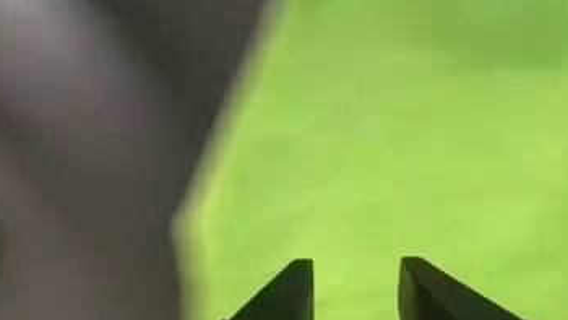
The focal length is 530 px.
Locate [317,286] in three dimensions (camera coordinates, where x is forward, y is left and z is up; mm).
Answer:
(219, -14, -53)

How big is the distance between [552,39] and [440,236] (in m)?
0.100

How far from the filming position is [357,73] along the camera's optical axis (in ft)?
0.849

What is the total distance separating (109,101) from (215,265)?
0.458 feet

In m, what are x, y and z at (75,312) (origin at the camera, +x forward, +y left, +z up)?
(0.269, 0.107, -0.078)

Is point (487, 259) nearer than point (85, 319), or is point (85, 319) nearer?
point (487, 259)

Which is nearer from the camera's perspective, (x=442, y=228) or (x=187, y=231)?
(x=442, y=228)

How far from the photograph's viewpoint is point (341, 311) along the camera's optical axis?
21.1cm

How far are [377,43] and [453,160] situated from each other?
76 mm

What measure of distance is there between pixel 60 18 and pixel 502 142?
31.7cm

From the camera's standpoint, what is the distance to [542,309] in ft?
0.596

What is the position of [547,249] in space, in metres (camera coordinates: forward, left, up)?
(0.190, -0.098, -0.033)

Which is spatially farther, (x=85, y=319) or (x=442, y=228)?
(x=85, y=319)

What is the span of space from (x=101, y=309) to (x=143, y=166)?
78 mm

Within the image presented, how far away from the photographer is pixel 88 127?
12.79 inches

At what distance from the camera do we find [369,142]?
240 millimetres

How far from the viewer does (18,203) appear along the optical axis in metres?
0.322

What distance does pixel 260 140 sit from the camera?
265 mm

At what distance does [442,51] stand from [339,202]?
0.281ft

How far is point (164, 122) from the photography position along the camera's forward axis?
0.300 m

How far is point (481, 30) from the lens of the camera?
0.242m
